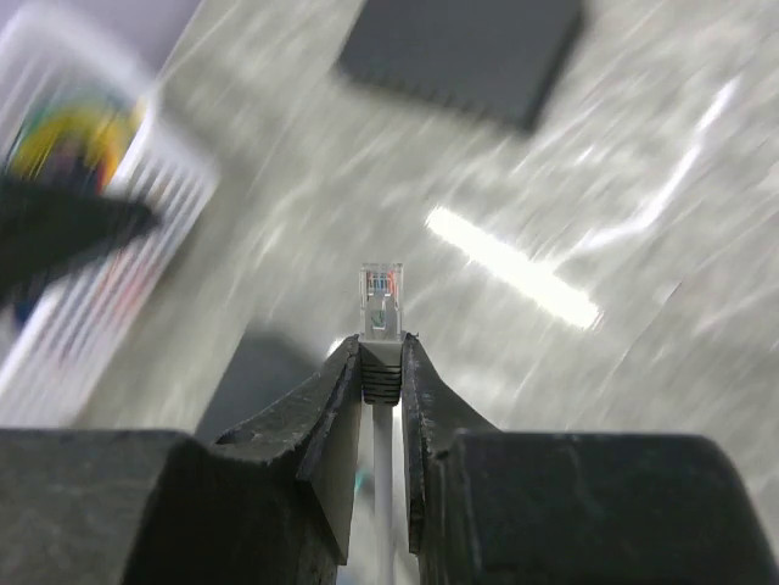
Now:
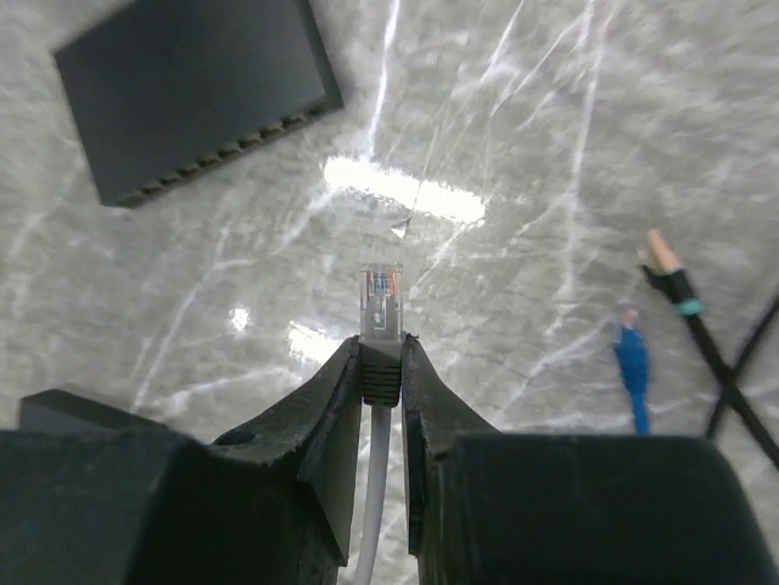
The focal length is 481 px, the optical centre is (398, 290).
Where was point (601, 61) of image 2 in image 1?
out of view
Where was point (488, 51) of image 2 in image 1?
out of view
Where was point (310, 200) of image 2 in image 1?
[583, 240]
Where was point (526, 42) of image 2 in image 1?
out of view
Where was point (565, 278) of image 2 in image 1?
out of view
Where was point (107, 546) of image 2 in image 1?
on the gripper
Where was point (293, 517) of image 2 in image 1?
on the gripper
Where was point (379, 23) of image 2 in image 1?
[703, 106]
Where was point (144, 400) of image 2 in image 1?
hidden
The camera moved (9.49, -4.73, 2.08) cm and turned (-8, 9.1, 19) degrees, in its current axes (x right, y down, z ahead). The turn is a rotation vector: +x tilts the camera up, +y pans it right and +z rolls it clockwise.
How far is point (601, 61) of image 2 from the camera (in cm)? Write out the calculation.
In image 1: out of view, so can't triangulate
Estimated depth ≈ 23.0 cm
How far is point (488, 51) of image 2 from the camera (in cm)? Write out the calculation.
In image 1: out of view, so can't triangulate
Estimated depth ≈ 24.4 cm
